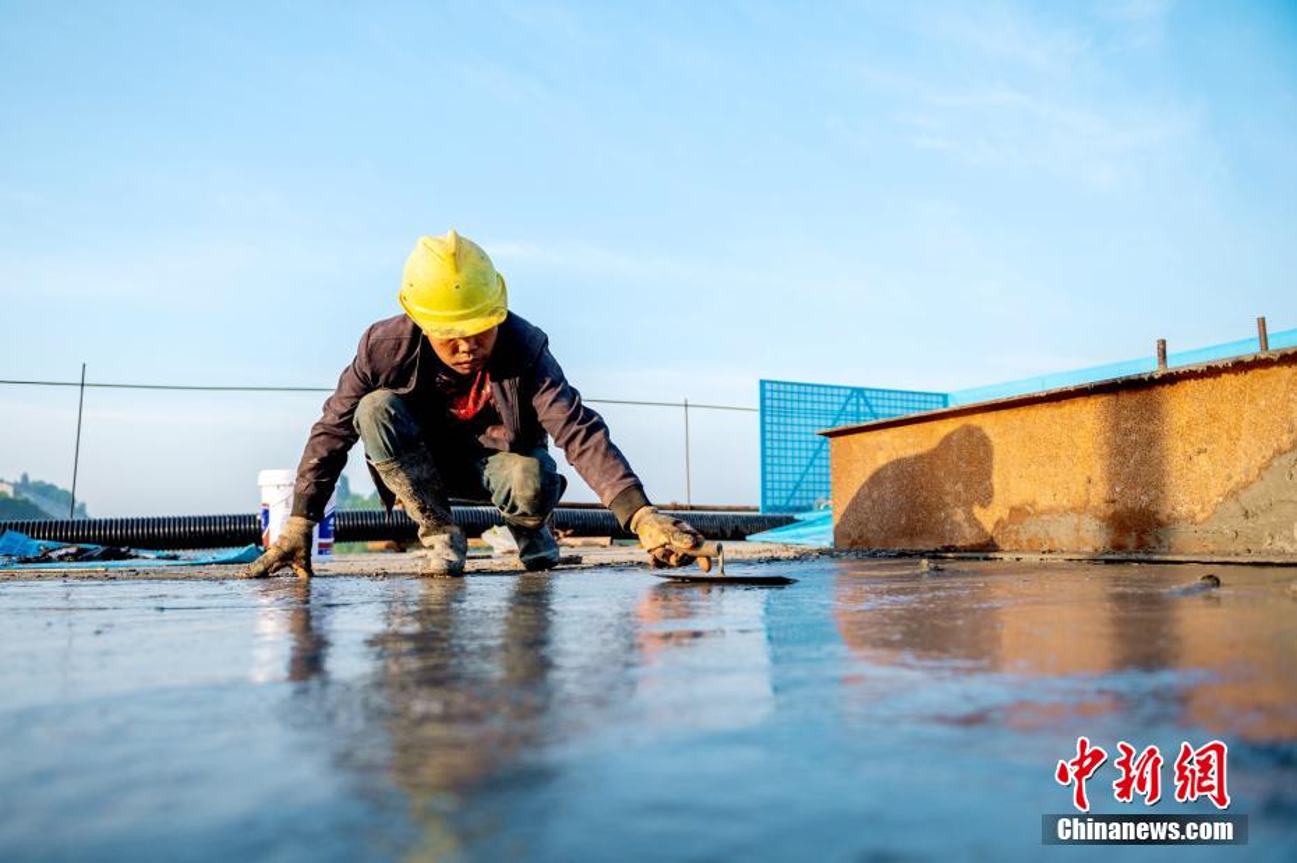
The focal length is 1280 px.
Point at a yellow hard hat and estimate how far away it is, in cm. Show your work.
Pixel: (452, 287)
Endpoints: (410, 253), (495, 324)
Size in pixels = sqrt((495 - 410)^2 + (324 - 253)^2) = 111 px
Real size ≈ 23.0 cm
Distance from the camera = focal length * real size / size in pixels = 1280 * 23.0 / 111 = 265.2 cm
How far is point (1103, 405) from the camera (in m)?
3.126
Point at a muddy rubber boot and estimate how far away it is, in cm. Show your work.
Pixel: (427, 510)
Endpoints: (402, 453), (455, 576)
Size in pixels = sqrt((455 - 402)^2 + (576 - 453)^2) = 134 px
Real size ≈ 30.9 cm
Distance from the camera = focal length * real size / size in pixels = 1280 * 30.9 / 134 = 295.2 cm
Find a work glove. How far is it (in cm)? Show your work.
Pixel: (667, 538)
Endpoints: (632, 516), (710, 569)
Size in pixels = sqrt((710 - 632)^2 + (569 - 516)^2) = 94 px
Real size ≈ 18.1 cm
Distance from the camera = focal length * real size / size in pixels = 1280 * 18.1 / 94 = 246.5 cm
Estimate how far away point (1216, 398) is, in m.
2.869
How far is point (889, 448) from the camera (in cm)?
382.3
